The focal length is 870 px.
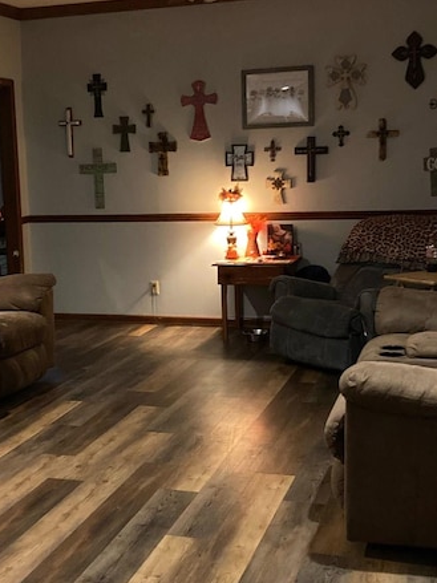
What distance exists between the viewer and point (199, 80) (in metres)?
6.69

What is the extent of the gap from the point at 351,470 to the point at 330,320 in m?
2.44

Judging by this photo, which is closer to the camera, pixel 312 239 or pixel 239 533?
pixel 239 533

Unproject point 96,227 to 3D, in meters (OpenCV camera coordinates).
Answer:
(-1.01, -0.53, 7.12)

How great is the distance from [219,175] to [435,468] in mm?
4188

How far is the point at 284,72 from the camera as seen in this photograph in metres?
6.53

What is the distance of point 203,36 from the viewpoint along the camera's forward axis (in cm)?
665

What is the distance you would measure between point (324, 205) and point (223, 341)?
1291mm

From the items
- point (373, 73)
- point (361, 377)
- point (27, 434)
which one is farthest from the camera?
point (373, 73)

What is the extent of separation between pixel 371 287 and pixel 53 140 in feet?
9.78

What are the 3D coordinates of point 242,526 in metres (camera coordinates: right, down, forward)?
(0.09, 0.87, 3.26)

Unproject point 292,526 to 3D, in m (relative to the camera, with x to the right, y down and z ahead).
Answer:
(0.27, 0.87, 3.26)

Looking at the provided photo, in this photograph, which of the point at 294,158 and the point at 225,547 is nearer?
the point at 225,547

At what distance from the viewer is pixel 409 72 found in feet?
20.6

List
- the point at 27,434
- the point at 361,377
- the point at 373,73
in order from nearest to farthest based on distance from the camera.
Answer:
1. the point at 361,377
2. the point at 27,434
3. the point at 373,73

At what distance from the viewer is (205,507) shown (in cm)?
343

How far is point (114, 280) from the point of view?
7.16m

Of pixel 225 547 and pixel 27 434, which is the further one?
pixel 27 434

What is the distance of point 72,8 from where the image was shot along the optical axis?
22.3 ft

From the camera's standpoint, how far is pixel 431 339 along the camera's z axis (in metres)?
3.93

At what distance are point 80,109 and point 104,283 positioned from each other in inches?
56.9

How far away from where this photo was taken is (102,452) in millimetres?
4058

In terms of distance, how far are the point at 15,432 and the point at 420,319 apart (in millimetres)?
2133
